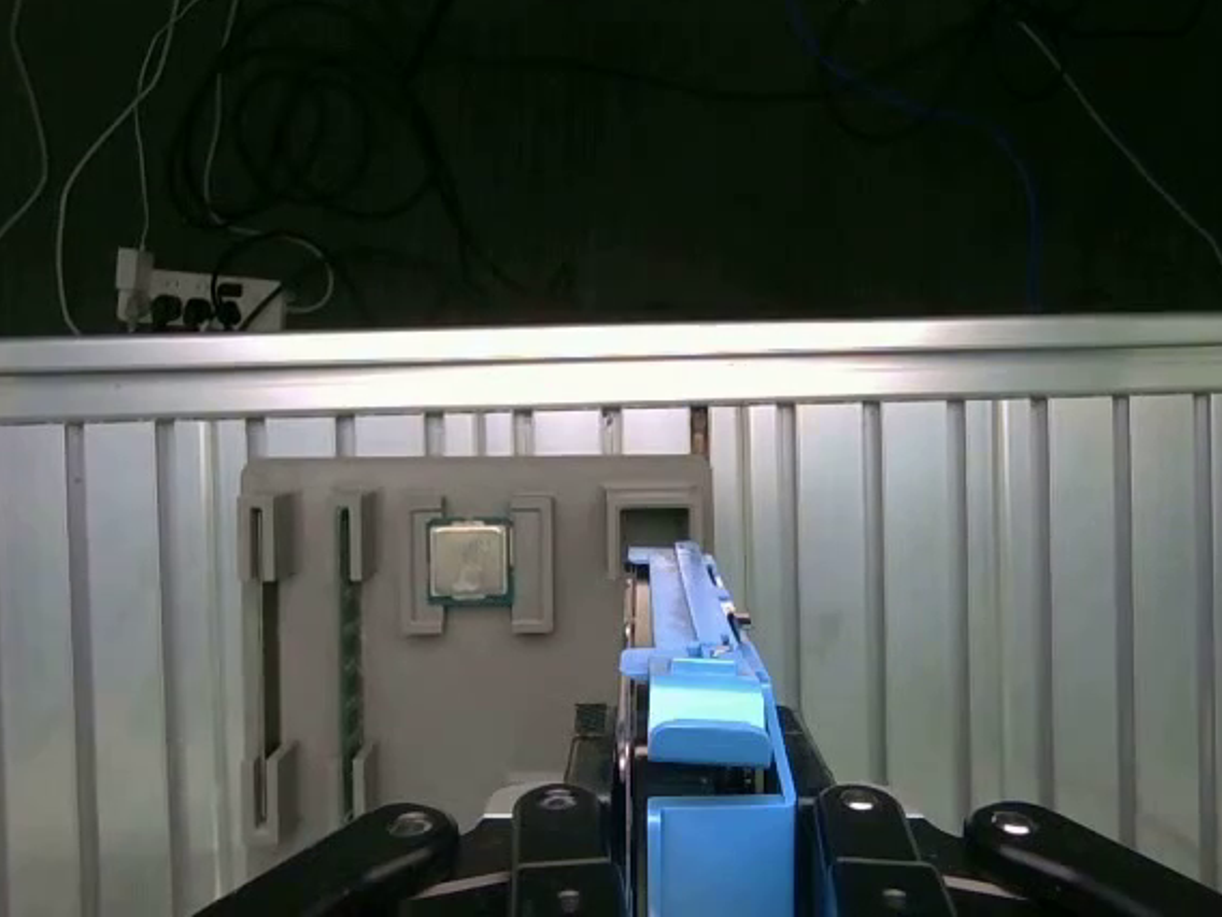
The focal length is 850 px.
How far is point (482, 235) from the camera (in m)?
1.21
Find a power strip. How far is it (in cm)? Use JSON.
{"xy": [158, 298], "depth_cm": 117.7}
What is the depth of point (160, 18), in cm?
118.8
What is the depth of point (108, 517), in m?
0.38
